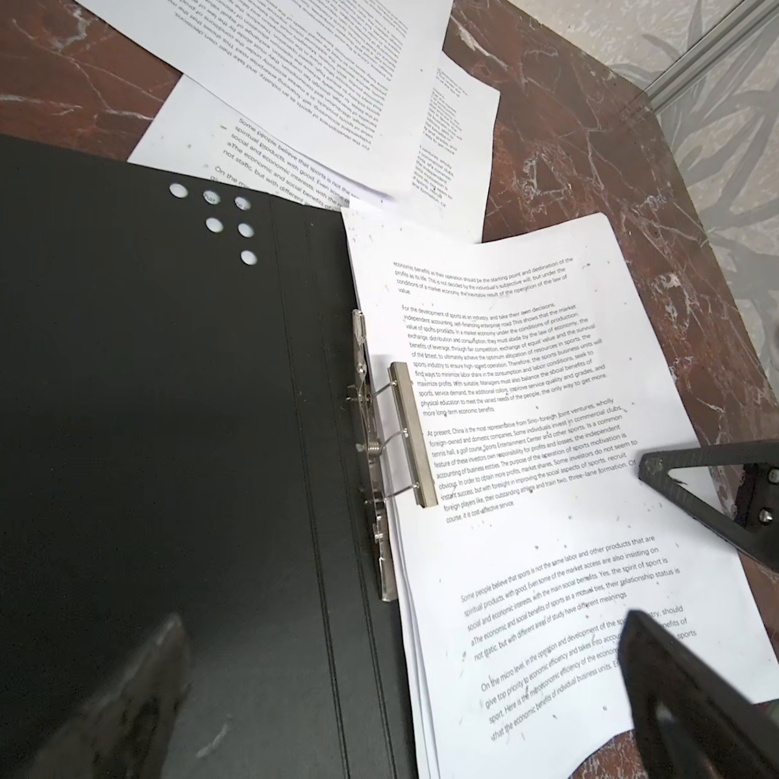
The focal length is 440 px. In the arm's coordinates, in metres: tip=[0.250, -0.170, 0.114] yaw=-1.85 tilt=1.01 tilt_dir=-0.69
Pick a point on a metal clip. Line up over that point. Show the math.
Metal clip: at (404, 435)
Where the gripper would land: (259, 623)
Gap right in the image ≈ 0.055 m
Gap up in the image ≈ 0.075 m
Image right, in the arm's axes = (cos(yaw), sin(yaw)) = (cos(-1.85), sin(-1.85)) = (-0.276, -0.961)
Image up, in the arm's axes = (-sin(yaw), cos(yaw)) = (0.961, -0.276)
Move = gap right × image right + gap up × image up = 0.055 × (-0.276, -0.961) + 0.075 × (0.961, -0.276) = (0.057, -0.074) m
Goal = tip + move = (0.250, -0.170) + (0.057, -0.074) = (0.307, -0.244) m
Length of the move = √(0.057² + (-0.074)²) = 0.093 m
Already lined up (within 0.02 m)? 0.093 ≥ 0.02, so no
